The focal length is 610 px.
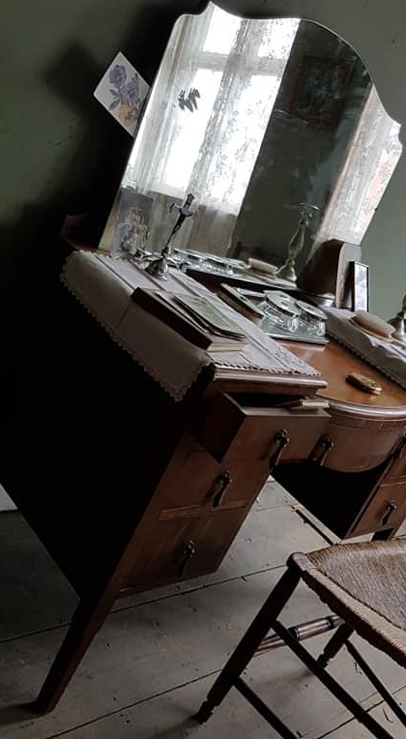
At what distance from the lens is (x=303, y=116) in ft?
5.77

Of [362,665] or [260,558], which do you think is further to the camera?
[260,558]

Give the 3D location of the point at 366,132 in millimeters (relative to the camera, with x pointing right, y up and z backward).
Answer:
(539, 780, -1989)

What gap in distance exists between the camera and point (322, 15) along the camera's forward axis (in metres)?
1.70

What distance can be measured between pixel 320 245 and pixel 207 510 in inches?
42.8

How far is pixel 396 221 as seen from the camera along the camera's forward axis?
2428 mm

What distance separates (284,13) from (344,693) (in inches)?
64.4

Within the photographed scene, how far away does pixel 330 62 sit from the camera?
1753mm

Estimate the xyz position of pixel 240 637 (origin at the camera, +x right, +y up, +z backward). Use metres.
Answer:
(0.10, -0.74, -1.74)

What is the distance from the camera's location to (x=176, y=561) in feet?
4.43

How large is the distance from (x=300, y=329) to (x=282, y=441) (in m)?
0.60

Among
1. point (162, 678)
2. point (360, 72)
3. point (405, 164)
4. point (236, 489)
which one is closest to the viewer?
point (236, 489)

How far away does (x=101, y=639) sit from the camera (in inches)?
60.7

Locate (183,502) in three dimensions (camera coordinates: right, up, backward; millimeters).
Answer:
(-39, -262, -1227)

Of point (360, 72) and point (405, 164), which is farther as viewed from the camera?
point (405, 164)

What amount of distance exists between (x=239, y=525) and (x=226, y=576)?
0.58 meters

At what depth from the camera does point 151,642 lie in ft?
5.24

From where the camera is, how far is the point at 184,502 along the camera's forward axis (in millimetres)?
1229

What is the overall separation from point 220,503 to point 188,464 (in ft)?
0.54

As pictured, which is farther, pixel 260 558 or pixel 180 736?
pixel 260 558

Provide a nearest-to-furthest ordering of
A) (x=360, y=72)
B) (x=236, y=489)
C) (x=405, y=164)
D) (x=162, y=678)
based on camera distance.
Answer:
(x=236, y=489)
(x=162, y=678)
(x=360, y=72)
(x=405, y=164)

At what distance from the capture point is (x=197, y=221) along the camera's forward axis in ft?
5.43

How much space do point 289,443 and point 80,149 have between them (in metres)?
0.86
